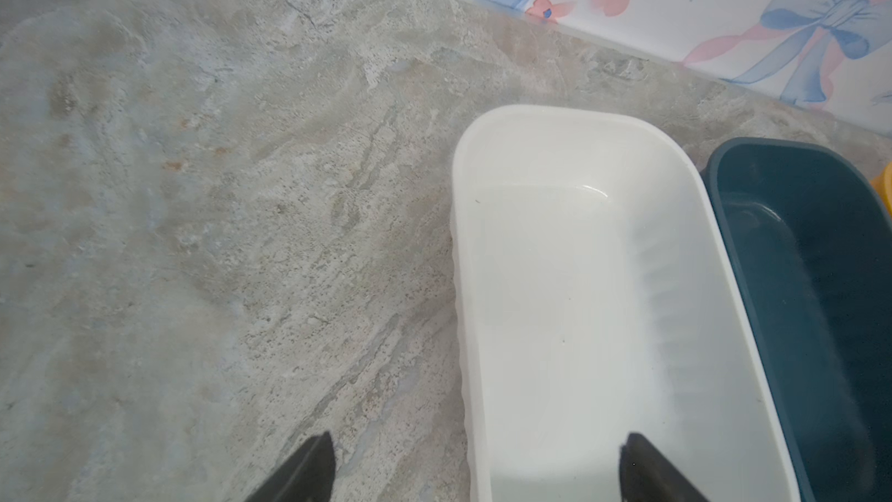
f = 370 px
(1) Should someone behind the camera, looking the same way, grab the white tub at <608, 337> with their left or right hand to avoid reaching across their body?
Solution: right
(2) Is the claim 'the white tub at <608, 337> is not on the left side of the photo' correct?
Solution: yes
